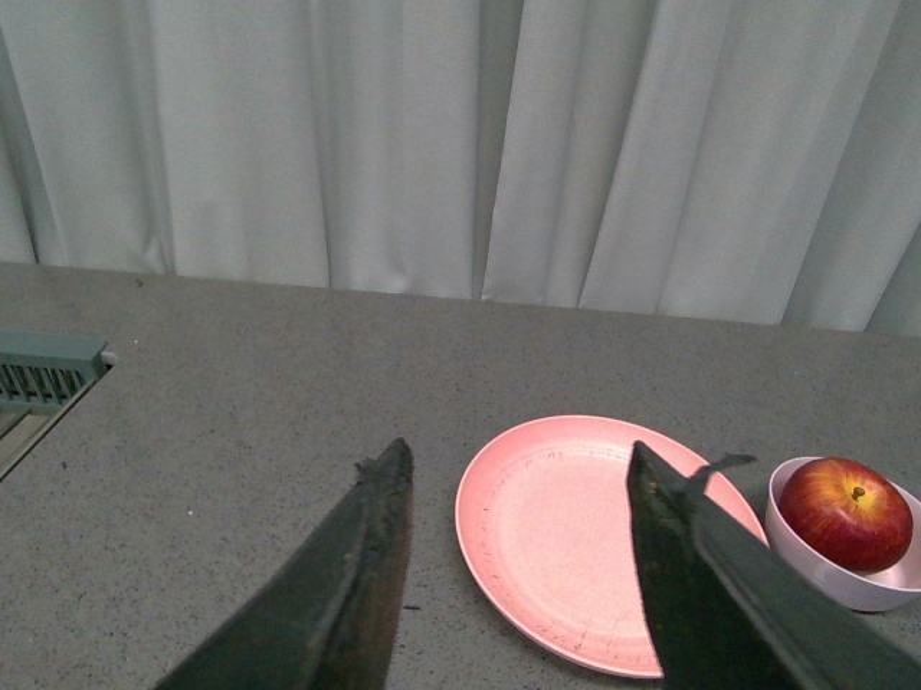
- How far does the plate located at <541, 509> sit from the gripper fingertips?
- around 369 mm
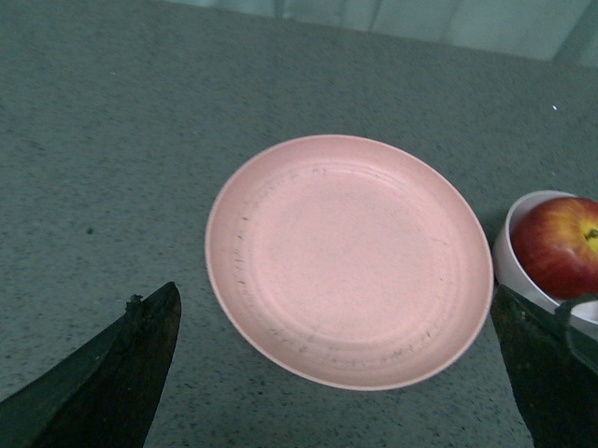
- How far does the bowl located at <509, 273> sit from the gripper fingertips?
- around 242 mm
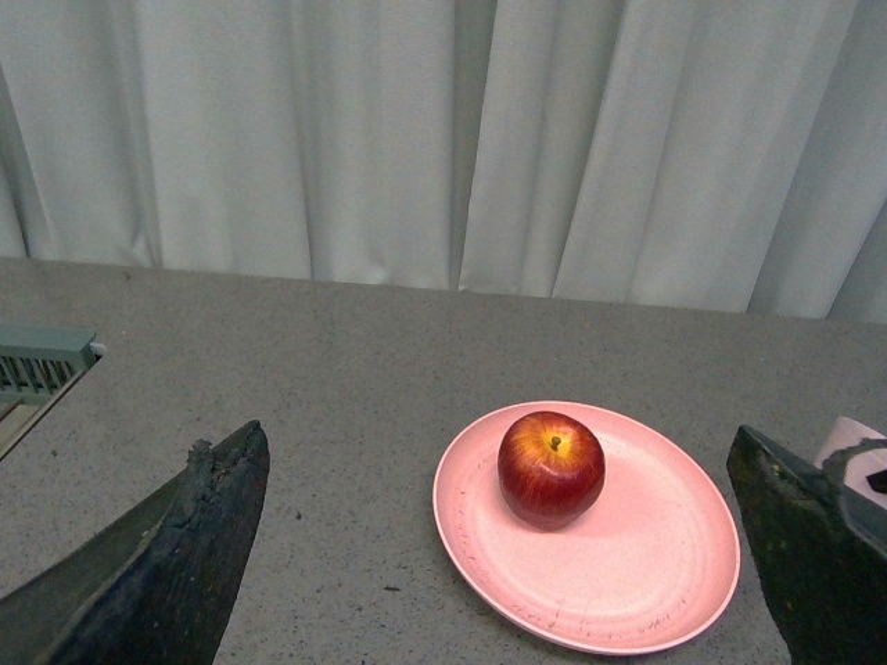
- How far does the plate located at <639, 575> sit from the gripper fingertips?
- around 354 mm
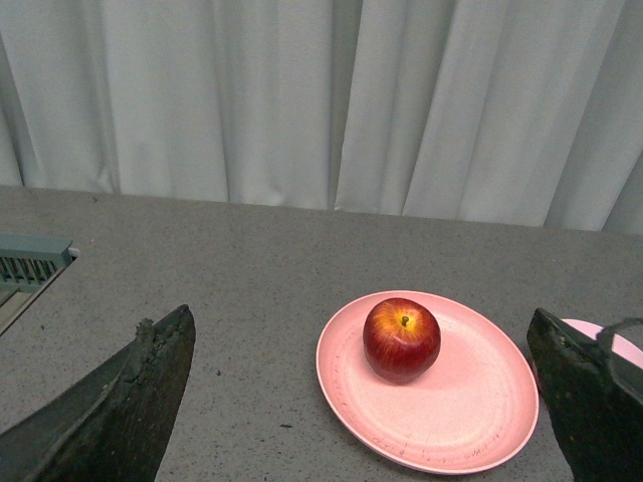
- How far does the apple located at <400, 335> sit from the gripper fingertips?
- around 302 mm
